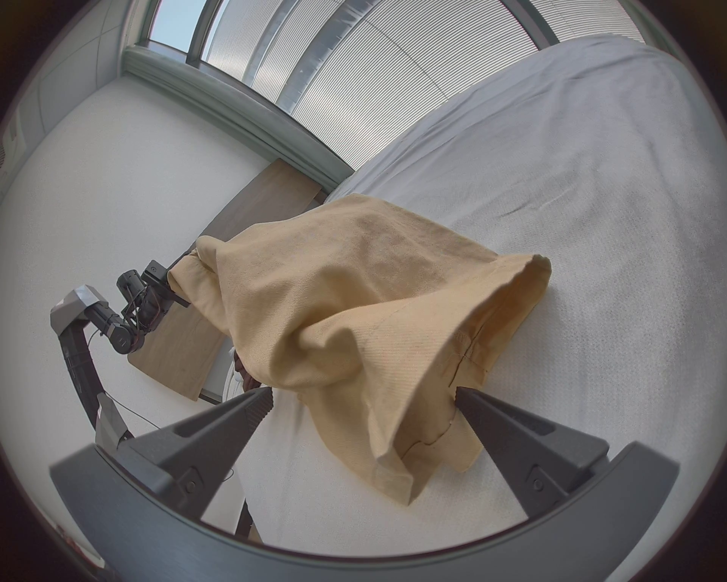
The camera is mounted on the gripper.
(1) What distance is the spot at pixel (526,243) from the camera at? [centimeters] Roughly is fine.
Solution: 12
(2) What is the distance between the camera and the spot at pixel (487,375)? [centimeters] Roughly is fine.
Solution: 10
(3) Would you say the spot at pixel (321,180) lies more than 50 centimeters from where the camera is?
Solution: Yes.
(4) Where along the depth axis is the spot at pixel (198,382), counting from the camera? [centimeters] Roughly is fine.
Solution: 67
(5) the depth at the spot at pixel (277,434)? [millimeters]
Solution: 244
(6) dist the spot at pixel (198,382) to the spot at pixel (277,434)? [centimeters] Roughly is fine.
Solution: 77
